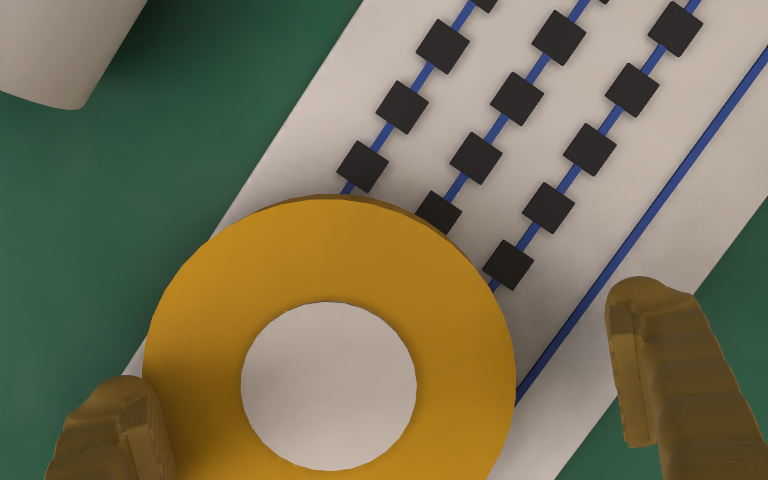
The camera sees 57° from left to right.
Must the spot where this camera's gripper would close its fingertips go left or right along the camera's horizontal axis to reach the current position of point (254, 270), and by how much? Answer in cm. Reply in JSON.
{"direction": "left", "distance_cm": 4.2}

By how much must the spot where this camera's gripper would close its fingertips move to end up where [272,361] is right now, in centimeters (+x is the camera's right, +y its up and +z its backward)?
(-3.6, 0.8, 0.5)

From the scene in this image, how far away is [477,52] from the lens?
0.234m

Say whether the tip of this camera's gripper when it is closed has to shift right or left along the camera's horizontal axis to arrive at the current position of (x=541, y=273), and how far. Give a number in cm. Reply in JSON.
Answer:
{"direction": "right", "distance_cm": 5.3}

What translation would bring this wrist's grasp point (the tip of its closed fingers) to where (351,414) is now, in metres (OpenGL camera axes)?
(-0.011, -0.009, 0.002)

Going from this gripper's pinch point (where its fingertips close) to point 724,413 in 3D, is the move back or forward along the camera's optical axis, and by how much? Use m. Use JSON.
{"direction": "back", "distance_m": 0.094}

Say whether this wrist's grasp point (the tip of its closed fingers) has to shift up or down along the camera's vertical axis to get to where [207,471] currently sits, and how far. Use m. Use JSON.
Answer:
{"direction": "down", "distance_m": 0.029}

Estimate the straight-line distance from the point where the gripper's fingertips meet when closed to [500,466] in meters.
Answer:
0.059

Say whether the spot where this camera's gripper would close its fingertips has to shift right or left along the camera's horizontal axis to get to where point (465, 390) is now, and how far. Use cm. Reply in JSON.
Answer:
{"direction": "right", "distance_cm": 2.5}

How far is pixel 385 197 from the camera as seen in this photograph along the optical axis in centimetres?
24.1

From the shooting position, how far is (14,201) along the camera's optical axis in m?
0.244

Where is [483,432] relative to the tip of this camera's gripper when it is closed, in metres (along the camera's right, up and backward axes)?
(0.031, -0.016, -0.001)

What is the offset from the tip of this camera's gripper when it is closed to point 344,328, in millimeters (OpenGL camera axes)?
(-13, 19, 6)

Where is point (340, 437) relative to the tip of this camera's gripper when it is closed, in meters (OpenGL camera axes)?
(-0.015, -0.017, 0.001)

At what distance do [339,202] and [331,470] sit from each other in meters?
0.087

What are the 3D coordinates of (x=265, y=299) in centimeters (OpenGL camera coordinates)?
(-3.7, -1.9, -22.3)

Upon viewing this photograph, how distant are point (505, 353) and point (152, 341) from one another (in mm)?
112

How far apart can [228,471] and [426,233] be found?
0.101m

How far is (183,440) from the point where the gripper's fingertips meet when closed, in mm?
68

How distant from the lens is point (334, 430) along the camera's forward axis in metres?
0.227
